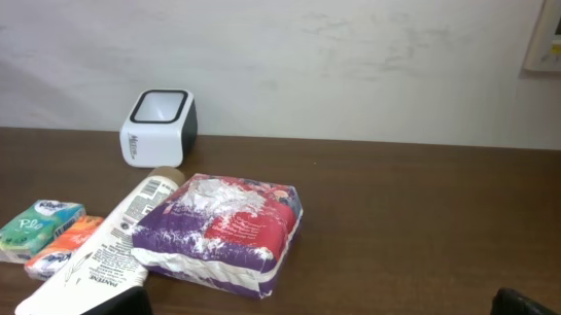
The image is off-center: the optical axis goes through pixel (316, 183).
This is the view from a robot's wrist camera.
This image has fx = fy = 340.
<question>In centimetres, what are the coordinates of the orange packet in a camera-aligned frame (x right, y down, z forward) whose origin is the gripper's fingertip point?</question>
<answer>(-24.3, 3.6, 20.5)</answer>
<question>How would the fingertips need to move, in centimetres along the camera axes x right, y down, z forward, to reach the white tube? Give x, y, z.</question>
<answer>(-17.7, 3.9, 18.1)</answer>
